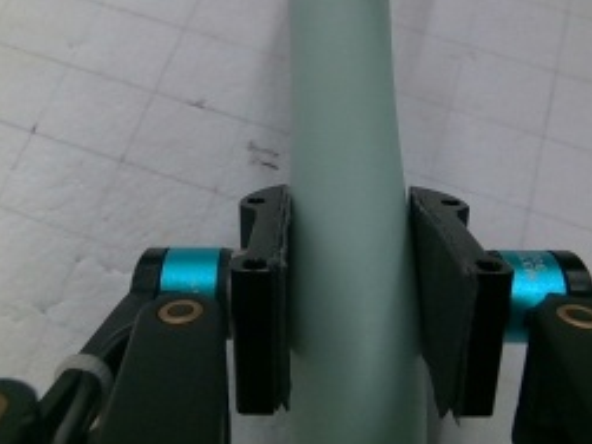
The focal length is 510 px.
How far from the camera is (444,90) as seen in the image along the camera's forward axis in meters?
0.128

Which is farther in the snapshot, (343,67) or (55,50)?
(55,50)

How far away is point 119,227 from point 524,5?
0.392 ft

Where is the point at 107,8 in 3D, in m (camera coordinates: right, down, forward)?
(-0.050, -0.056, 0.133)

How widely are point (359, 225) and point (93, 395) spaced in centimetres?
4.4

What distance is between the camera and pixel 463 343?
6.8cm

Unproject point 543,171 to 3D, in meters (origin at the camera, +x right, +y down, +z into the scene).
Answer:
(0.060, -0.012, 0.122)

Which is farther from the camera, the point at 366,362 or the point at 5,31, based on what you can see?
the point at 5,31

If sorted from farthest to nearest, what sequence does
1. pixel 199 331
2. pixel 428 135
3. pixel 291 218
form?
1. pixel 428 135
2. pixel 291 218
3. pixel 199 331

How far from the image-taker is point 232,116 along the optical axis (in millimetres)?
125

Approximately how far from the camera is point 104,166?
0.398ft

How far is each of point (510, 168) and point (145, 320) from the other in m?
0.095

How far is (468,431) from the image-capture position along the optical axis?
0.347ft

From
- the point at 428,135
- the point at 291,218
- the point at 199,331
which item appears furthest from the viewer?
the point at 428,135

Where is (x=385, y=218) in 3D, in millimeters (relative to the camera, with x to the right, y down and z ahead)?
(15, -1, 83)

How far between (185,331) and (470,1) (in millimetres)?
119

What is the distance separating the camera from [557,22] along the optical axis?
0.439ft

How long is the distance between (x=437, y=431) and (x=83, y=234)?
88 millimetres

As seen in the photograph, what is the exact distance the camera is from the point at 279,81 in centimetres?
12.8

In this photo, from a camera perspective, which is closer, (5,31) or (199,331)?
(199,331)

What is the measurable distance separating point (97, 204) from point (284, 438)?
0.066 metres

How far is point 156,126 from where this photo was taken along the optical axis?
0.407 ft

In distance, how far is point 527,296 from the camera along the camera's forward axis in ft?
0.240
